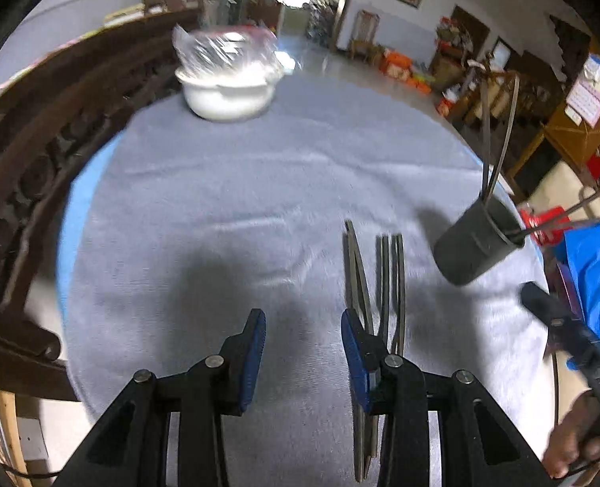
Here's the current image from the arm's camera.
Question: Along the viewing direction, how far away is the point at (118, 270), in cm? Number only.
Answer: 18.4

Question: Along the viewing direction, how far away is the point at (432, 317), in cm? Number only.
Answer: 22.1

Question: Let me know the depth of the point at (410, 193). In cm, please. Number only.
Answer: 32.7

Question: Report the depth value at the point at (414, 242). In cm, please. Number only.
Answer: 27.3

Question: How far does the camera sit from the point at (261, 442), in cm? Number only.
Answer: 13.3

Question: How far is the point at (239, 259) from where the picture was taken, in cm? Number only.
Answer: 21.8

